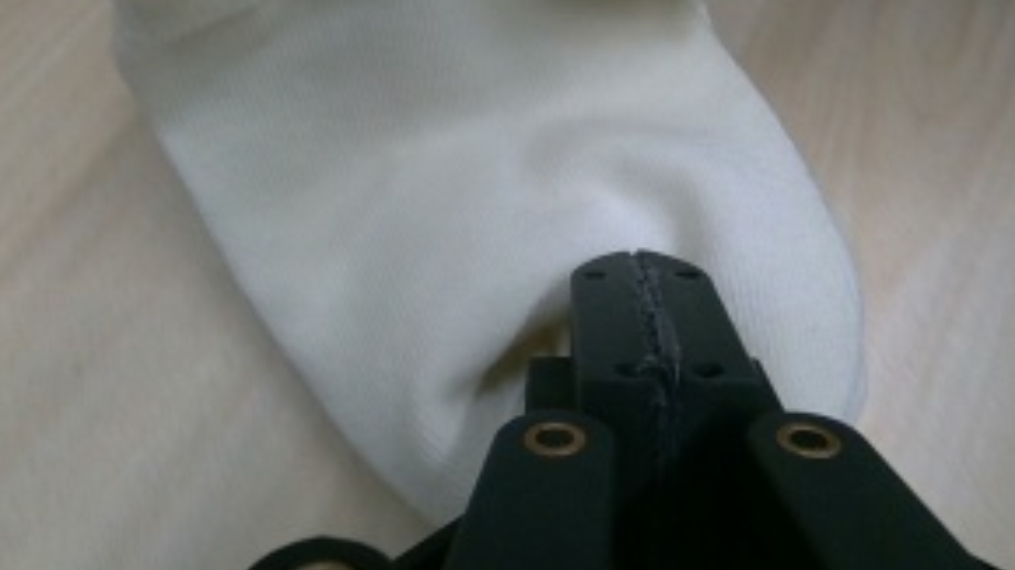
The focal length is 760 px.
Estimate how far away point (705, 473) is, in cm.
7.1
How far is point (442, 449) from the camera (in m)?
0.087
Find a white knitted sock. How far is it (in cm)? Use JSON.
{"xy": [456, 110], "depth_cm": 10.0}
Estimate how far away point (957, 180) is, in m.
0.137
